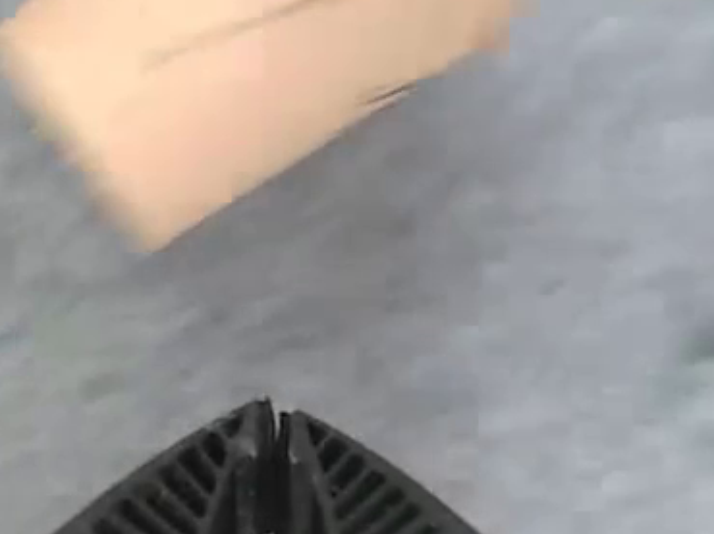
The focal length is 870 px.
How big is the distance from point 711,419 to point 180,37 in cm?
19.6

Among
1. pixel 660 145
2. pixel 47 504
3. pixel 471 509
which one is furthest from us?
pixel 660 145

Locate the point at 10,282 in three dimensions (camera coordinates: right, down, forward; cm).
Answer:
(-7.9, 0.4, 19.8)

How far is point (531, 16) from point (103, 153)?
0.139 m

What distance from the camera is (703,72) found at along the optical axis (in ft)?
0.876

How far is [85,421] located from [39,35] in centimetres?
9.1

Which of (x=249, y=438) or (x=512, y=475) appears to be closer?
(x=249, y=438)

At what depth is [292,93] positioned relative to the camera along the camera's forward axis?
0.537 ft

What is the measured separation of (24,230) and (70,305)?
0.020 meters

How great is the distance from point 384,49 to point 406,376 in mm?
96

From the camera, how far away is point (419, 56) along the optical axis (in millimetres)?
171

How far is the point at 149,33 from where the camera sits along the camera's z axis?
153 millimetres

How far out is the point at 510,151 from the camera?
0.800 feet

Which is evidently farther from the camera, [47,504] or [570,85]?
[570,85]

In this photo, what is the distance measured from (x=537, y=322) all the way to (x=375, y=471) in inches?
5.54

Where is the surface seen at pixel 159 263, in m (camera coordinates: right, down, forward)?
(-0.048, -0.001, 0.209)

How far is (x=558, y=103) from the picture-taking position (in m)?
0.249

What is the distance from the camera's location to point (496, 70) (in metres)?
0.243

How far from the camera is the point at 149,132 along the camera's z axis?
15.8 centimetres

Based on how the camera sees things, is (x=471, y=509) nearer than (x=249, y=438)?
No

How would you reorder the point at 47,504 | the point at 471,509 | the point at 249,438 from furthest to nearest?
the point at 471,509 > the point at 47,504 > the point at 249,438

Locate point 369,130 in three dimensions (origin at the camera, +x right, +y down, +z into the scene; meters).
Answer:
(0.003, -0.036, 0.230)

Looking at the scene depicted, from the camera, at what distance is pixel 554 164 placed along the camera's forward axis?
0.248m
